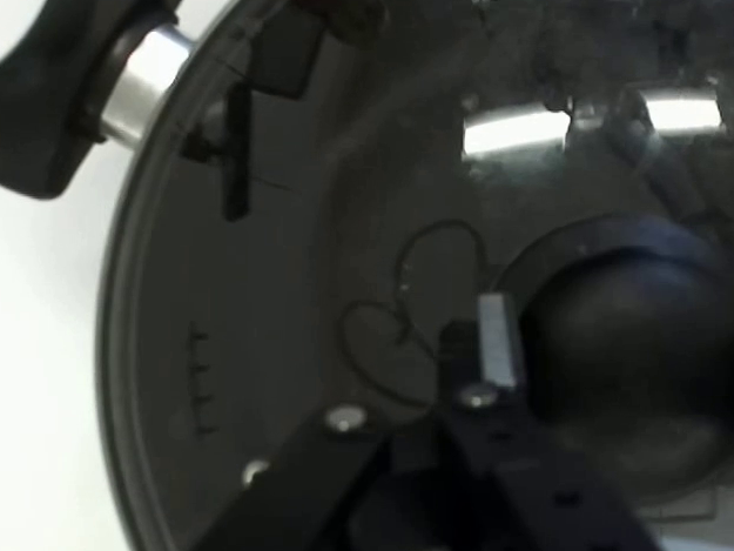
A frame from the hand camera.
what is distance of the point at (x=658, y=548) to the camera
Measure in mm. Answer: 87mm
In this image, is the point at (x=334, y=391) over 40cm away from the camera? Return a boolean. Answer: False
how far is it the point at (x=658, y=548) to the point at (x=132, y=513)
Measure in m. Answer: 0.153m
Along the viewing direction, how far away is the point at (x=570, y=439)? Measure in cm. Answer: 15.8cm
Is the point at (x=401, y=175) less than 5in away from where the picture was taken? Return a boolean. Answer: False
